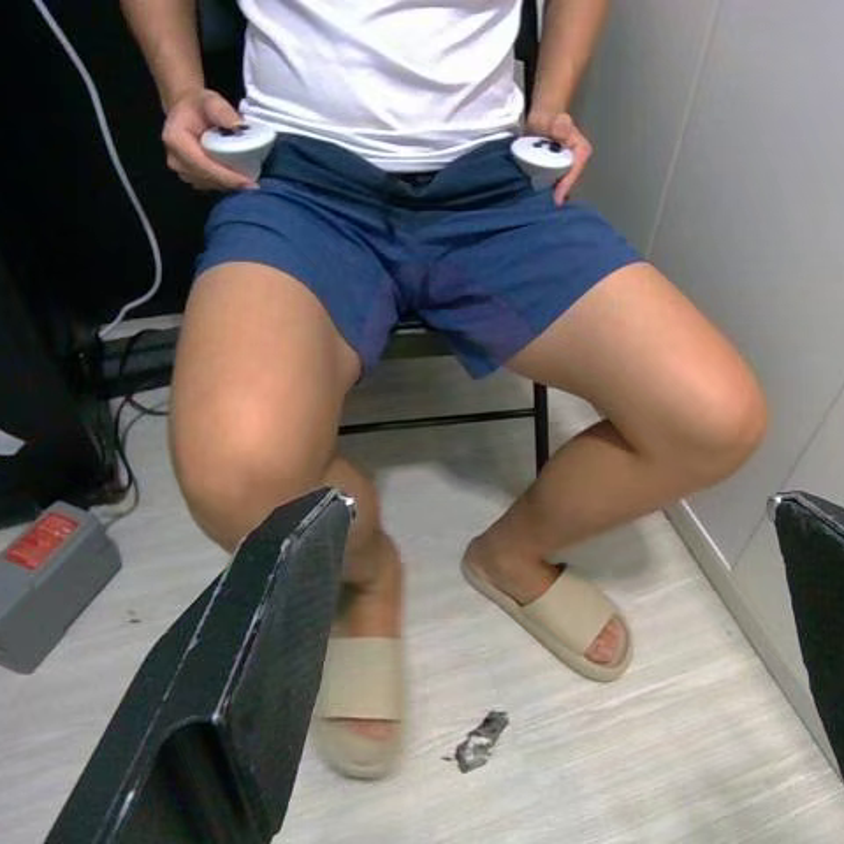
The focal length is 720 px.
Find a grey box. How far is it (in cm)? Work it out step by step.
Pixel: (29, 581)
Endpoints: (4, 549), (74, 620)
Size in pixels = sqrt((74 - 4)^2 + (620 - 549)^2) = 100 px
Physical size: about 12.0 cm
Depth = focal length * physical size / size in pixels = 720 * 12.0 / 100 = 86.4 cm
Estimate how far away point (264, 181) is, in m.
0.684
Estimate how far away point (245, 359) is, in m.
0.550
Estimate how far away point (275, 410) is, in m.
0.538
